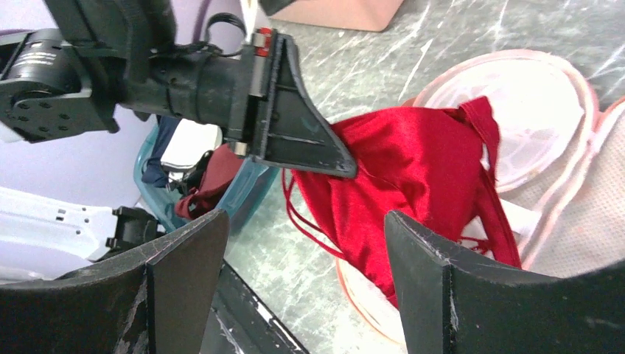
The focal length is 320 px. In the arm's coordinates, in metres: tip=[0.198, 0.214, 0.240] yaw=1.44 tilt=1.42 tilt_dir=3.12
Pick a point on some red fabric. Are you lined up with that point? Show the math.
Red fabric: pixel (415, 147)
Where the gripper would land if lowered vertically: (449, 288)
Offset right in the image ≈ 0.032 m (as if seen from straight overhead; perspective puts the point's pixel left of the landing spot)
Offset up in the image ≈ 0.073 m
Image right, in the arm's axes = (cos(yaw), sin(yaw)) = (cos(1.44), sin(1.44)) = (0.130, 0.991)
Image up, in the arm's axes = (-sin(yaw), cos(yaw)) = (-0.991, 0.130)
Move = offset right × image right + offset up × image up = 0.032 × (0.130, 0.991) + 0.073 × (-0.991, 0.130) = (-0.068, 0.041) m
Goal = tip + move = (0.198, 0.214) + (-0.068, 0.041) = (0.130, 0.255) m
Distance to move = √((-0.068)² + 0.041²) = 0.079 m
Lined up (within 0.02 m)? 0.079 ≥ 0.02, so no
